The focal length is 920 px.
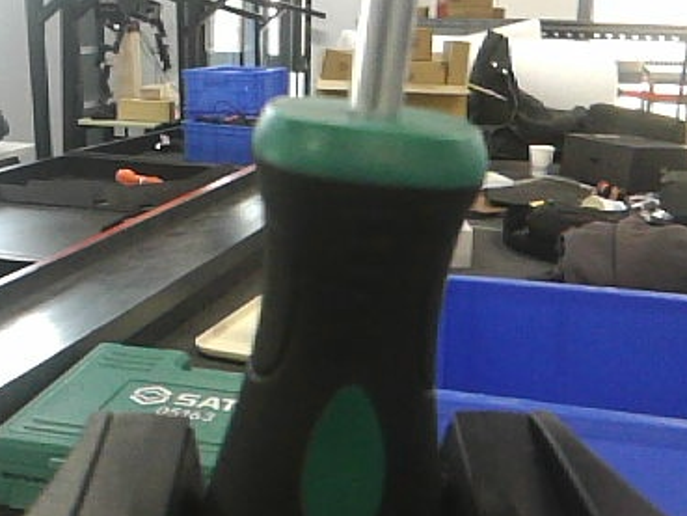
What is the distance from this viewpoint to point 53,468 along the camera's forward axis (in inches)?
33.06

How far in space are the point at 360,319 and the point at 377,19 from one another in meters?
0.030

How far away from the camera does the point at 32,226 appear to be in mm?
2315

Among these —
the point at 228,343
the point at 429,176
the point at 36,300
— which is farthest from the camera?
the point at 36,300

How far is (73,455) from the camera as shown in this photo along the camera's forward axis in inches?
4.22

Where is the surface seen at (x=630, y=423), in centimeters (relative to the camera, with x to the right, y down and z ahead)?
(21.3, 12.4, 69.9)

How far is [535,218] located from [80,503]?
1.760 m

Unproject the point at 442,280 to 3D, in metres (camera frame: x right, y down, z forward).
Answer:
(0.011, 0.002, 0.102)

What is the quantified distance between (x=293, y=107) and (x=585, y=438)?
2.113 feet

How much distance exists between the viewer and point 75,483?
0.095 meters

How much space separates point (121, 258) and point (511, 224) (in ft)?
2.537

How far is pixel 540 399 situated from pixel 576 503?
3.232ft

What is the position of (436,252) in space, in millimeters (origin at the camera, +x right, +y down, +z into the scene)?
(10, -1, 97)

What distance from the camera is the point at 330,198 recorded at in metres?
0.091

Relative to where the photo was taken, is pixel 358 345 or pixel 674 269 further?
pixel 674 269

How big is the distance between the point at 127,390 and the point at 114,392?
1.3 centimetres

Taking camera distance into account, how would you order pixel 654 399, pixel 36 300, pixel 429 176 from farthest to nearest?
1. pixel 36 300
2. pixel 654 399
3. pixel 429 176

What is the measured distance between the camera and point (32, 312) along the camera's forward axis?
1.355m

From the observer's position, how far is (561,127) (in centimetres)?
282.0

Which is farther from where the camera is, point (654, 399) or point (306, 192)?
point (654, 399)

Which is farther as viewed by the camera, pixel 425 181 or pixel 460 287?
pixel 460 287

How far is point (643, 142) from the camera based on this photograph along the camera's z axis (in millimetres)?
2414

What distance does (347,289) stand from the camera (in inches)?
3.73
